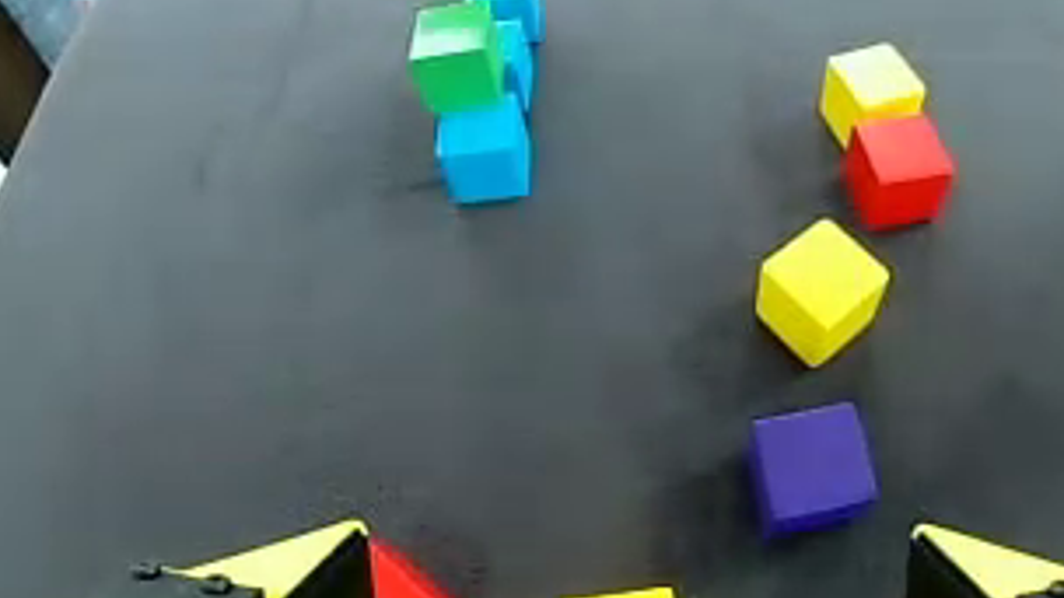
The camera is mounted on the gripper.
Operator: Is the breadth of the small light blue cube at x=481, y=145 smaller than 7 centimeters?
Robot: Yep
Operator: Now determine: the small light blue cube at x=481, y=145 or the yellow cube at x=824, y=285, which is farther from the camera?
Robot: The small light blue cube
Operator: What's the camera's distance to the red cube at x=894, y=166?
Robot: 24.7 centimeters
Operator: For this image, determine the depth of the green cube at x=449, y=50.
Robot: 25.1 centimeters
